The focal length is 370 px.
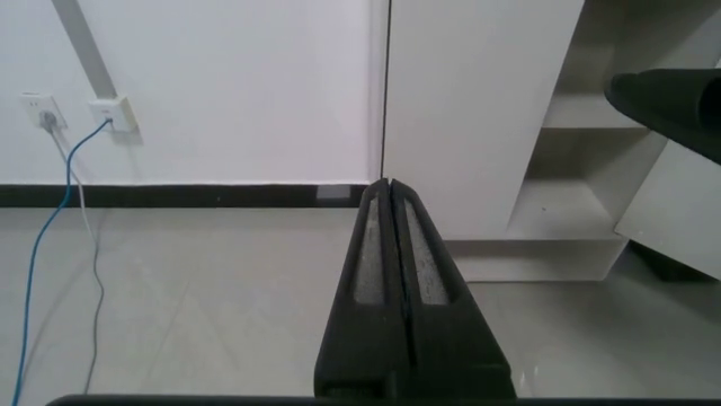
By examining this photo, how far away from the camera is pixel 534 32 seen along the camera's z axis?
43.0 cm

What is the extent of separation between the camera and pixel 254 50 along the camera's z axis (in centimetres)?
66.2

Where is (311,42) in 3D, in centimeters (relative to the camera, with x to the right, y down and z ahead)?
(-8.2, -29.4, 65.5)

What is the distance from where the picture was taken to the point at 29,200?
0.836 meters

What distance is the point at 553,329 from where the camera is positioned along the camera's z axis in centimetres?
65.9

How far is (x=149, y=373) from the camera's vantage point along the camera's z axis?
59.1cm

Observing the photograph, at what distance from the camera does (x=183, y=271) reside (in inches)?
28.87

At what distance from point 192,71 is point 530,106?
583 millimetres

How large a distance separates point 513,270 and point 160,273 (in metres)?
0.705

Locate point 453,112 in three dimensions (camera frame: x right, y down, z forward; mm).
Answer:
(128, -126, 489)

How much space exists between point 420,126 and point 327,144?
31.1 cm

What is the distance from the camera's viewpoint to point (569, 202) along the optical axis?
69.8 centimetres

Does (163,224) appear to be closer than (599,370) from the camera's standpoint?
No

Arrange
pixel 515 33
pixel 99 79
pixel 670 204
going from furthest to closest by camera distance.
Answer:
pixel 99 79 → pixel 670 204 → pixel 515 33

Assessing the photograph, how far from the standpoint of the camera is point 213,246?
0.777 meters

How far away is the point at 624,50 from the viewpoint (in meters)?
0.621

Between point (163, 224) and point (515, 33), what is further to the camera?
point (163, 224)

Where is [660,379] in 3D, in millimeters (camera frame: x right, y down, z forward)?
(500, 284, 596)

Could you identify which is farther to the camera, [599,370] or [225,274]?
[225,274]

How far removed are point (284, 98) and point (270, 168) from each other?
0.163 meters

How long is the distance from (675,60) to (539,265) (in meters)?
0.406

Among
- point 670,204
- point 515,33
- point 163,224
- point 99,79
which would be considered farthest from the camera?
point 163,224

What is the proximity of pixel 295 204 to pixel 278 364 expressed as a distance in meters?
0.367
